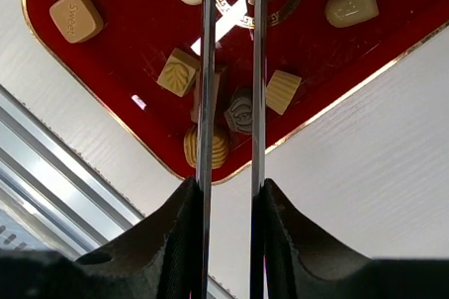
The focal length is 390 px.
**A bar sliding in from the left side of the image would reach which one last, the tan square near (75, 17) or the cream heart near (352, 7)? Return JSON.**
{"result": "the cream heart"}

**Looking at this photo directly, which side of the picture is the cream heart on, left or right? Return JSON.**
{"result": "right"}

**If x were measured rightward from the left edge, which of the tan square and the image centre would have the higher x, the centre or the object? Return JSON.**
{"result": "the centre"}

